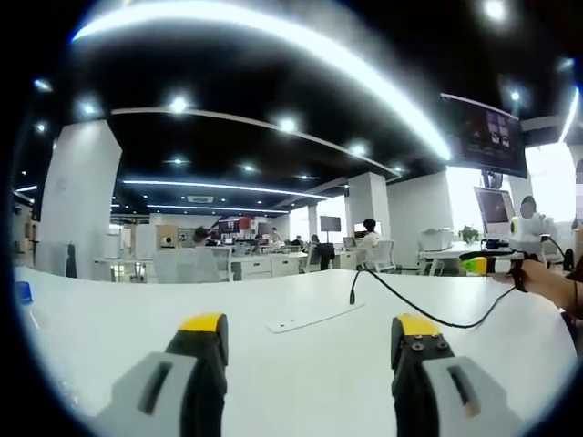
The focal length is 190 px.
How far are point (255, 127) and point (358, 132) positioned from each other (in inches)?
72.76

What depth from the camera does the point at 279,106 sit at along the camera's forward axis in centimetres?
246.3

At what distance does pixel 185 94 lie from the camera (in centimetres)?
181.9

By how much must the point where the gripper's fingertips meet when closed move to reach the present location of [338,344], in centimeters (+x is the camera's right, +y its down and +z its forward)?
(6.4, 17.3, 18.1)

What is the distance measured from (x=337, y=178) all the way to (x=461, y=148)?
137.49 inches

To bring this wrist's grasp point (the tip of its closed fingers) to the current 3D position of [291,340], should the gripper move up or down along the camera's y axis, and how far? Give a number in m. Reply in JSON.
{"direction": "down", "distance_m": 0.179}

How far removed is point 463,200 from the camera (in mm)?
3498

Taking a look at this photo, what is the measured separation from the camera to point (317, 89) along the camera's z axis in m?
2.14

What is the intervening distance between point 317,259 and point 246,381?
2543mm

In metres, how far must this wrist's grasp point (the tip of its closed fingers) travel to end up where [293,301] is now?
0.51

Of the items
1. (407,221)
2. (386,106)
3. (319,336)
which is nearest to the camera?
(319,336)

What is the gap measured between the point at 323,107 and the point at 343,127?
0.64m

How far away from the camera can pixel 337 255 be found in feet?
10.29

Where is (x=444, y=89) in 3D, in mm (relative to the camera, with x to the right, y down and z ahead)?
(1910, -1858, 1622)

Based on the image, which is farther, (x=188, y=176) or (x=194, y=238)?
(x=188, y=176)

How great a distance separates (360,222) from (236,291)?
13.593 ft

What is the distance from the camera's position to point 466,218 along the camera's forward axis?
3418 millimetres

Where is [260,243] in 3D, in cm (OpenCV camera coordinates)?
(-129.8, 55.6, 551.4)

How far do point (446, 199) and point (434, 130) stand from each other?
7.278ft

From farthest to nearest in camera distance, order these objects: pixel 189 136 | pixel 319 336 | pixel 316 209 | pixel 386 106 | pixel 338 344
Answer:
pixel 316 209 > pixel 189 136 > pixel 386 106 > pixel 319 336 > pixel 338 344

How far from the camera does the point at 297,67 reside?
68.61 inches

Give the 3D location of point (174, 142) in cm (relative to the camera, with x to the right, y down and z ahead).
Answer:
(-257.5, -161.2, 288.7)

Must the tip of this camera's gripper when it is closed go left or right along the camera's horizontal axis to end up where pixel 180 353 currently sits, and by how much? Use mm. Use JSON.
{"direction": "left", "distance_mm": 60}

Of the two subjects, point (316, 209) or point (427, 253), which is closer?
point (427, 253)

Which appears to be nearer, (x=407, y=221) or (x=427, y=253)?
(x=427, y=253)

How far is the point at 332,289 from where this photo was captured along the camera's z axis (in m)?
0.73

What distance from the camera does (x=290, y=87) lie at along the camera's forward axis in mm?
2100
